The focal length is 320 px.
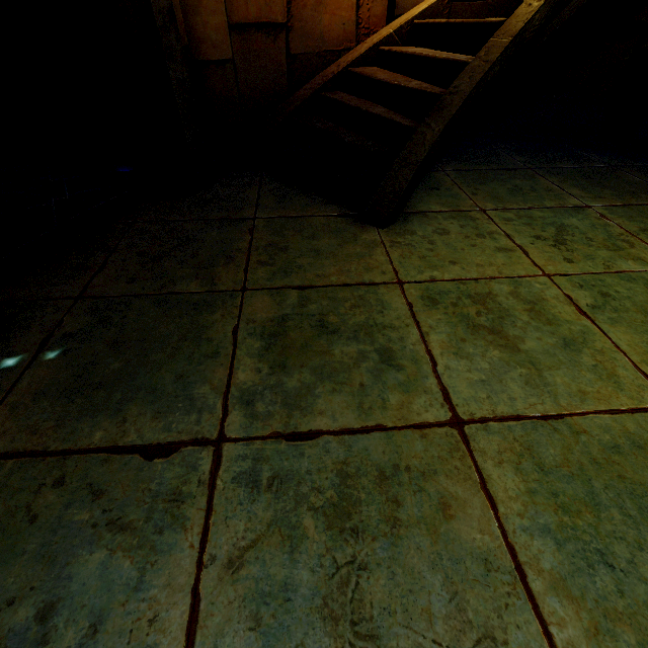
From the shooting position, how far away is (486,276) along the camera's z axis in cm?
241

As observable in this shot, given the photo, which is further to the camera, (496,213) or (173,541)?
(496,213)

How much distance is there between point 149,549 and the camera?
118 cm

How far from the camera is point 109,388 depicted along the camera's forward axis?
169cm

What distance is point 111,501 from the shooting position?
130 cm

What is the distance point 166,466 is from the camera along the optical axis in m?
1.40

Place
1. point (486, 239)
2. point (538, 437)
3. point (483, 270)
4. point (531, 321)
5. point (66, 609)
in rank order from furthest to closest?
point (486, 239) > point (483, 270) > point (531, 321) > point (538, 437) > point (66, 609)

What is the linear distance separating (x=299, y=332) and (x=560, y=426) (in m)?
1.42

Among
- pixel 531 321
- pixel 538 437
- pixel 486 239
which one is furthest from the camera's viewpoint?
pixel 486 239

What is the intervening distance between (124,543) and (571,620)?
5.09ft

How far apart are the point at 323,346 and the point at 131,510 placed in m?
1.15

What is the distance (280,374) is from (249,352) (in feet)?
0.81

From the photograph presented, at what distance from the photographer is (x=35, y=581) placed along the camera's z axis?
3.66ft

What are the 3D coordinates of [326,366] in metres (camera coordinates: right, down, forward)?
(0.01, 0.23, 1.80)

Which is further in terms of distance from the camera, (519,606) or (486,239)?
(486,239)

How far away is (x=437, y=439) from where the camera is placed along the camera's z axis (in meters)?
1.49

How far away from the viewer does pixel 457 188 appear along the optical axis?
3619mm

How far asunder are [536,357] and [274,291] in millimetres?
1668

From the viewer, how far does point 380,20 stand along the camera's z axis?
424 cm

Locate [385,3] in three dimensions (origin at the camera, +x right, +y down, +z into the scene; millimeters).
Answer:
(783, -4095, 4141)

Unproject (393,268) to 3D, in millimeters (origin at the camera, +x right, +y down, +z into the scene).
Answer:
(531, -423, 2482)

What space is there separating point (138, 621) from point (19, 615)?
1.28 feet

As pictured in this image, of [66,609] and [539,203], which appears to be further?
[539,203]
